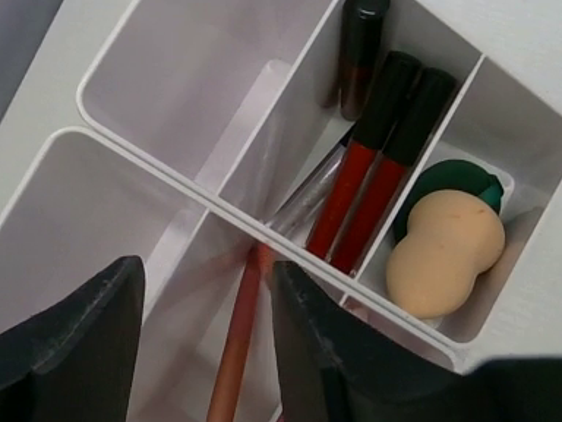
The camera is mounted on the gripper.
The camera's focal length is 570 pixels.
Q: closest to cam between the point at column 132, row 284 and the dark green disc at column 454, row 179?
A: The point at column 132, row 284
Q: I want to know how far the point at column 193, row 270 is from the camera.
A: Roughly 0.200 m
Q: How far into the scene is the orange-pink stick at column 231, row 372, counting from the camera?
A: Roughly 0.239 m
Q: Which has the lower depth value, the dark tube at column 359, row 50 or the point at column 409, row 381?
A: The point at column 409, row 381
Q: I need to know if the white compartment box at column 205, row 21 is closer than 0.5 m to the camera. Yes or no?
A: Yes
Q: Estimate the distance from the camera to the beige sponge at column 442, row 252.
A: Roughly 0.221 m
Q: So how far is the beige sponge at column 442, row 252 from the dark tube at column 359, row 50?
A: Roughly 0.082 m
